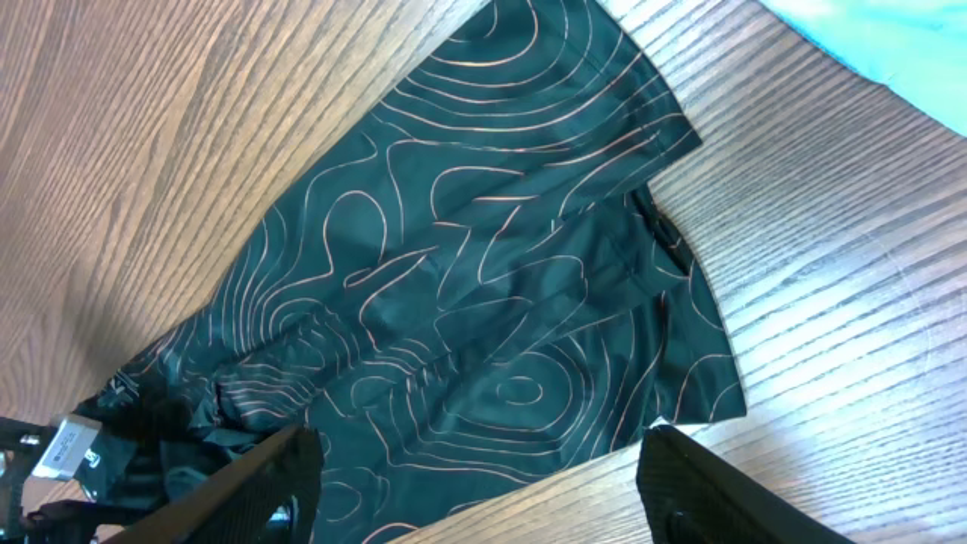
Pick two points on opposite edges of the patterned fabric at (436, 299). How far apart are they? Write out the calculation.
Real size ~ 24.5 cm
Opposite edges: (312, 168), (587, 459)
Size in the image = sqrt((587 - 312)**2 + (459 - 168)**2) = 400 px
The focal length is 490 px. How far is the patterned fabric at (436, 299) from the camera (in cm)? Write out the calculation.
Distance = focal length * real size / size in the image = 490 * 24.5 / 400 = 30.0 cm
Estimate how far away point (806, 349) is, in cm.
24.4
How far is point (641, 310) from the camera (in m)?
0.247
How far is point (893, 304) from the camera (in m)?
0.224
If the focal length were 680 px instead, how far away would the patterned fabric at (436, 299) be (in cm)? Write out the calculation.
Distance = focal length * real size / size in the image = 680 * 24.5 / 400 = 41.6 cm
